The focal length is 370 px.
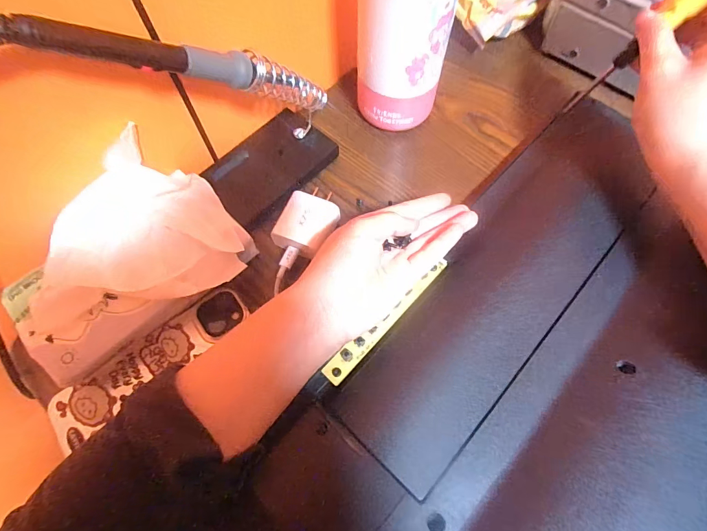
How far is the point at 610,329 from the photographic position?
0.757ft

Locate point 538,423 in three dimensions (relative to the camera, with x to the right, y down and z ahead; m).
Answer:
(0.105, 0.089, 0.212)

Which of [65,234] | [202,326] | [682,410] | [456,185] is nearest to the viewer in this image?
[682,410]

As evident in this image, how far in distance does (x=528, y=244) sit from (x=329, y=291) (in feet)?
0.500

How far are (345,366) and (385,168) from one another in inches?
7.22

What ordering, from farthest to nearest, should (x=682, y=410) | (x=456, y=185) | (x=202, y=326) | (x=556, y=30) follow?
(x=556, y=30)
(x=456, y=185)
(x=202, y=326)
(x=682, y=410)

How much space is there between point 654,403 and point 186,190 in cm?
31.4

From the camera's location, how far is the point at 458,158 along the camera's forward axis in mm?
346

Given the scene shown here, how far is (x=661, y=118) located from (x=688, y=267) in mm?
94

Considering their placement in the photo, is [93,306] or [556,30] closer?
[93,306]

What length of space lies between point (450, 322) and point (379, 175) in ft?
0.511

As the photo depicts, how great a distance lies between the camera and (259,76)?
249 millimetres

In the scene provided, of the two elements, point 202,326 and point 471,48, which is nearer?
point 202,326

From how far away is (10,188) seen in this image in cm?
22.3

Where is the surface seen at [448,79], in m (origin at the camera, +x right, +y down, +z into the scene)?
(0.098, -0.191, 0.386)

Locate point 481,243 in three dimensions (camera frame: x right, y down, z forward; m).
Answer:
(0.096, -0.017, 0.283)

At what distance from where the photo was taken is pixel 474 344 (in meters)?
0.239

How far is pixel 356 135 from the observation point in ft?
1.159

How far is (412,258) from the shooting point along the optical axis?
264mm

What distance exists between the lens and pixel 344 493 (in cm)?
20.6

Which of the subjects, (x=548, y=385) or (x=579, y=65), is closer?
(x=548, y=385)

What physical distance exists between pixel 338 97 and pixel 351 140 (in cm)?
5.7

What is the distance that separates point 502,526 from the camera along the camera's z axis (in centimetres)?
19.3
